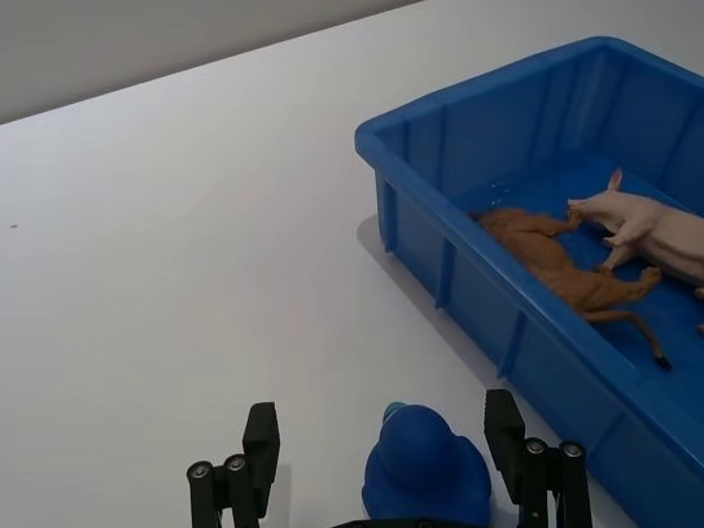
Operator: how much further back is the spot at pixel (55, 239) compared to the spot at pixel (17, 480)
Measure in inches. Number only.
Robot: 3.4
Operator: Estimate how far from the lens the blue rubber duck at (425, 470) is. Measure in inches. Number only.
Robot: 6.3
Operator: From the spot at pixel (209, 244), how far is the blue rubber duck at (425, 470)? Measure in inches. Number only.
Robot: 7.2
